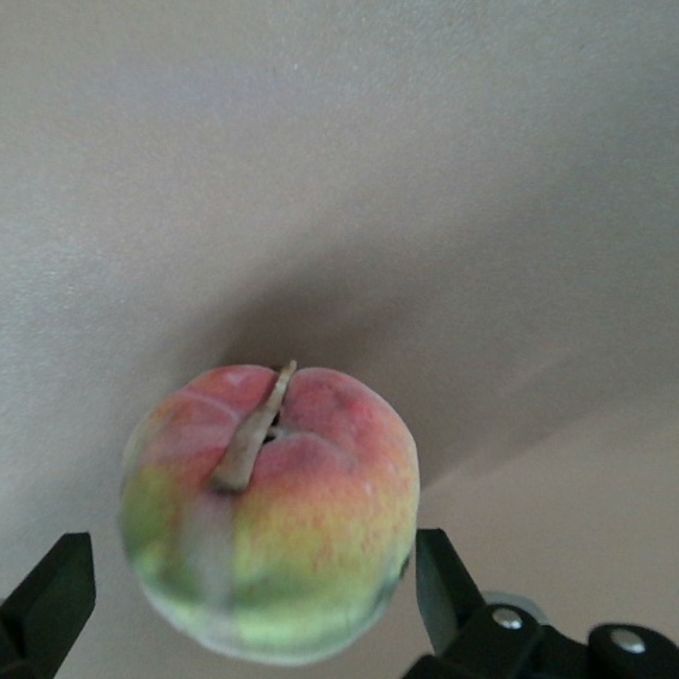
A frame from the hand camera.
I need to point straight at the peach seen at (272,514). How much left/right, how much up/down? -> 0.6 cm to the right and 2.7 cm up
